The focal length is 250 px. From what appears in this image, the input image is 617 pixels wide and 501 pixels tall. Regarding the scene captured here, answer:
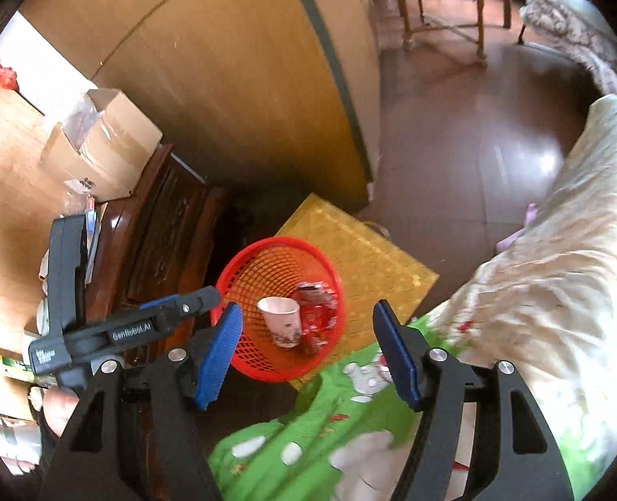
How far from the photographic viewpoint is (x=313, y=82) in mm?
354

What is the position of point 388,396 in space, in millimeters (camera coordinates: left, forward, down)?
(-114, 296, 208)

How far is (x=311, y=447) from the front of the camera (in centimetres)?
23.1

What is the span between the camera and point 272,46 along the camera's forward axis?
0.29 metres

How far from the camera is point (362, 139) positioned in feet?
1.58

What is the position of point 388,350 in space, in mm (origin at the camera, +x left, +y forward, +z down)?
(-32, 90, 40)

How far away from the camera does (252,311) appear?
45.0cm

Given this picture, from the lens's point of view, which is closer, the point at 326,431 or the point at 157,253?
the point at 326,431

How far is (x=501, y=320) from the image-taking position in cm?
17.1

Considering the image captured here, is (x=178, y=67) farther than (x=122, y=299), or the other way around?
(x=122, y=299)

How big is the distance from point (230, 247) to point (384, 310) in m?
0.78

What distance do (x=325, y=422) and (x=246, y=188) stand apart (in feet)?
2.26

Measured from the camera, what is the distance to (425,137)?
28.51 inches

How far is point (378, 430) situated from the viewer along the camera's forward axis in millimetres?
211

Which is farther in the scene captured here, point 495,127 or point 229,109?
point 495,127

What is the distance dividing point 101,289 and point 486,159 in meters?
1.12

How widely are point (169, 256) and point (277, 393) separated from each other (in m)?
0.47

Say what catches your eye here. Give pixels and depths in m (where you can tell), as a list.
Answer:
- dark carved wooden cabinet [166, 226]: 0.509 m
- green patterned blanket [328, 448]: 0.217 m
- crumpled red wrapper [319, 313]: 0.449 m
- pale quilt [549, 287]
- white paper cup [280, 319]: 0.410 m
- cardboard box [101, 145]
